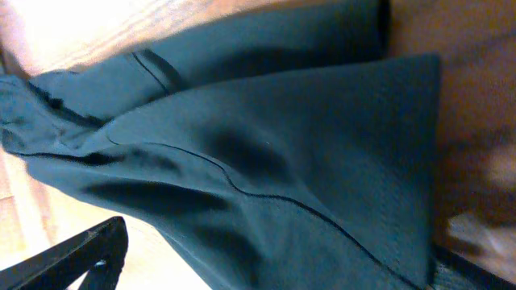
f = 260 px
How close are the fingertips to the black fabric at pixel (243, 133), distance-wise in centimetres? Answer: I'd put it at 4.1 centimetres.
